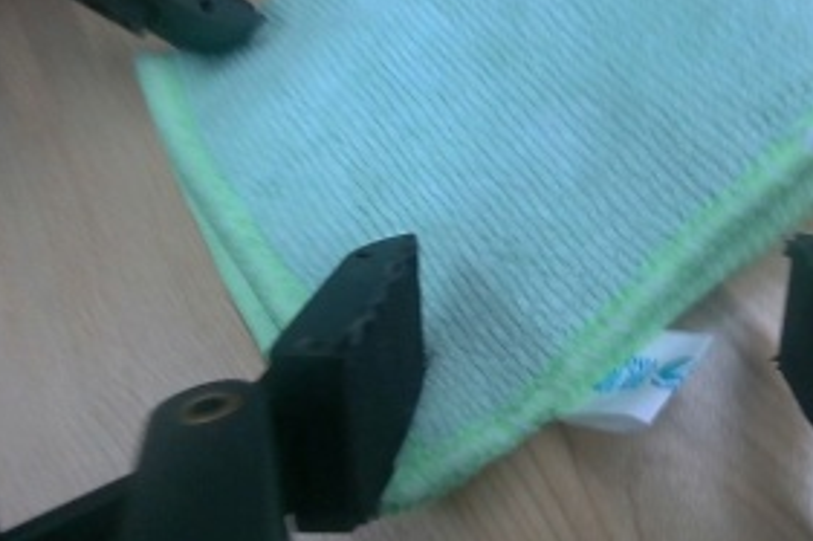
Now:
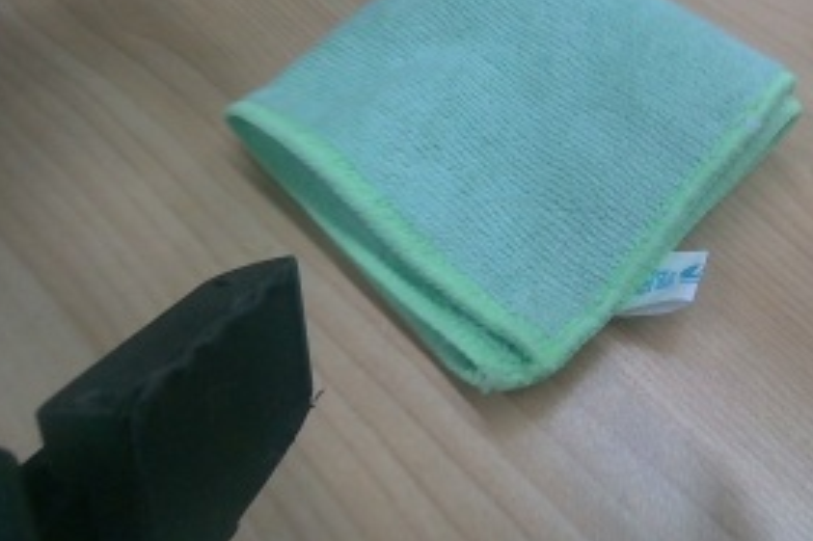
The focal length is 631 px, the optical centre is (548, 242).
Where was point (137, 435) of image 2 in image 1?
on the gripper
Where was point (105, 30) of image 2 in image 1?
out of view
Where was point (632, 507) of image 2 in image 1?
out of view
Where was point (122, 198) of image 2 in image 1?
out of view
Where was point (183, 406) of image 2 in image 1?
on the gripper
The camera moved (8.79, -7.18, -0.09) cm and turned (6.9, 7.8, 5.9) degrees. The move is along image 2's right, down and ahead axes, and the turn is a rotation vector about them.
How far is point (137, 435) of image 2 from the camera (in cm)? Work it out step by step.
Match in image 1: it moves with the camera, so can't triangulate
Depth by eye ≈ 5.7 cm
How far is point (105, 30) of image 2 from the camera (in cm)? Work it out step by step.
Match in image 1: out of view, so can't triangulate
Depth by eye ≈ 22.9 cm
